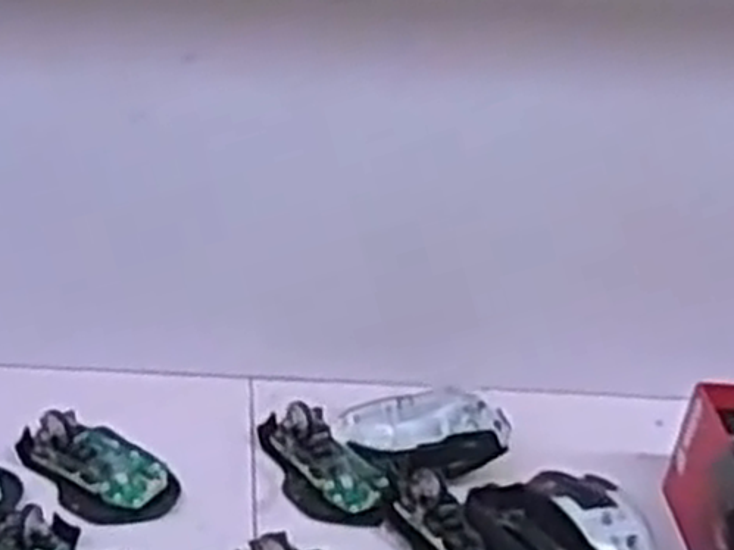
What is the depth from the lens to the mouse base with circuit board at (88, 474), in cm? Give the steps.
Edge pixels: (24, 429), (165, 514)
Physical span across the line of sight ≈ 10.8 cm
Span in the image = √((165 − 24)² + (514 − 429)²) = 165 px
Focal length ≈ 1160 px
Distance = focal length × physical span ÷ span in the image = 1160 × 10.8 ÷ 165 = 75.9 cm
